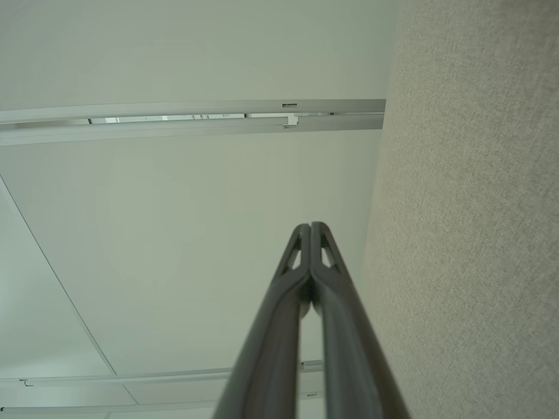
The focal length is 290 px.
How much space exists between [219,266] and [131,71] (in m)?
0.554

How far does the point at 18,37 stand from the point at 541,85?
862 mm

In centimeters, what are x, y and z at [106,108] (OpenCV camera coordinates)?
(-38.7, -22.7, 66.0)

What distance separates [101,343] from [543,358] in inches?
48.81

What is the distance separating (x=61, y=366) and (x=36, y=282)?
409mm

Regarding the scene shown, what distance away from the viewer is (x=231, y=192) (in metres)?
0.769

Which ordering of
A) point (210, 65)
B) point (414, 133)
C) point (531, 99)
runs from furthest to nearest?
1. point (210, 65)
2. point (414, 133)
3. point (531, 99)

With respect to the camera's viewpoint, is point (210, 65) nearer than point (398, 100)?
No

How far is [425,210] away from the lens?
0.778 feet

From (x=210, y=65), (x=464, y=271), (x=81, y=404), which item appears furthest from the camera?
(x=81, y=404)

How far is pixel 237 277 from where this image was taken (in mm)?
908

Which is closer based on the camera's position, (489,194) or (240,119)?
(489,194)

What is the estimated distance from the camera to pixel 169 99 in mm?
666

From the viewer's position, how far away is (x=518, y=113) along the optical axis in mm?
136

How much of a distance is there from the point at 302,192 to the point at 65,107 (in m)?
0.583

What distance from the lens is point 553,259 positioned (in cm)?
12.1

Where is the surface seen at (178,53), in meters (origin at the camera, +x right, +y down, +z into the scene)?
(-0.216, -0.336, 0.621)

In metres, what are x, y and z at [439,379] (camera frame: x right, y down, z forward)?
(0.133, 0.143, 0.225)

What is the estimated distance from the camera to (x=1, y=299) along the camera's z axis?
2.959 feet

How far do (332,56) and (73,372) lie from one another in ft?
4.495

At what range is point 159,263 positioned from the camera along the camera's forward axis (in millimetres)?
864

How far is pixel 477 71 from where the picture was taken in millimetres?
166

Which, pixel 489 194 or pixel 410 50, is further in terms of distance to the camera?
pixel 410 50
